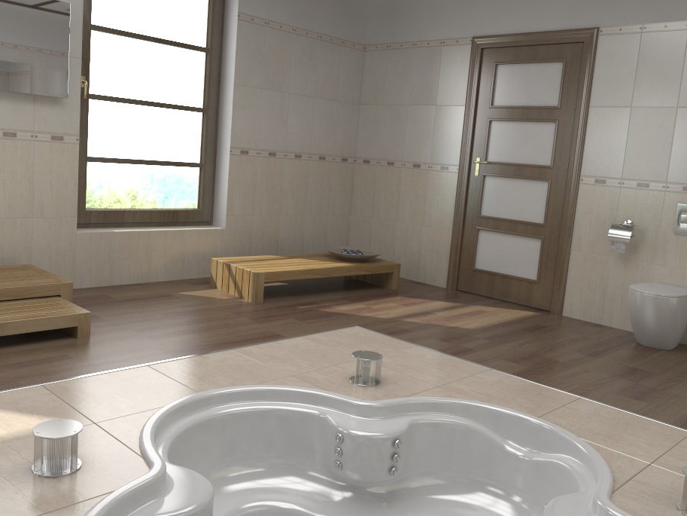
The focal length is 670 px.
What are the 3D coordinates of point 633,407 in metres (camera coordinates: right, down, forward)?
(1.37, 0.71, 3.20)

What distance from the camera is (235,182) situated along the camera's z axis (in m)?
5.52

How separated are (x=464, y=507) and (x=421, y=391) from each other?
540 millimetres

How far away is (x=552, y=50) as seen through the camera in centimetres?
508

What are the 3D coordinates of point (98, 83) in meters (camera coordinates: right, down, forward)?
(-1.76, -1.24, 4.73)

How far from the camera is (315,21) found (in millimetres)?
5861

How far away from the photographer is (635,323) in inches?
171

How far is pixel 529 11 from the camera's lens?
5175 mm

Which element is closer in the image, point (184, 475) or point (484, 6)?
point (184, 475)

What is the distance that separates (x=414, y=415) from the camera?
2.99 metres

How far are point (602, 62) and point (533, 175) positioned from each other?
0.95 metres

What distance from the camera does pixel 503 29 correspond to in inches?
210

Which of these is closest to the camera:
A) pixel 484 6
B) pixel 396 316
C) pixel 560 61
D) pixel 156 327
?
pixel 156 327

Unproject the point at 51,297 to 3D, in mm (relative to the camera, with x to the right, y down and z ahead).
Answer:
(-1666, 228, 3789)

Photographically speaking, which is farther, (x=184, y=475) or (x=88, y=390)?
(x=88, y=390)

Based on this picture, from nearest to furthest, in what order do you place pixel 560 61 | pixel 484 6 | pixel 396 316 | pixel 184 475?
pixel 184 475 < pixel 396 316 < pixel 560 61 < pixel 484 6

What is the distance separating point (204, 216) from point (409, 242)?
1.86m

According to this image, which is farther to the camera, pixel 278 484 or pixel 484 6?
pixel 484 6

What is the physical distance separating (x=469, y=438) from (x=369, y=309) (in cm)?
188

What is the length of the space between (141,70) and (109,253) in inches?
54.8

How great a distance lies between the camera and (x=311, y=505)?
9.27ft

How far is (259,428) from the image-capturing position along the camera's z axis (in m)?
2.96

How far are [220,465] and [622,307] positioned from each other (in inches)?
127
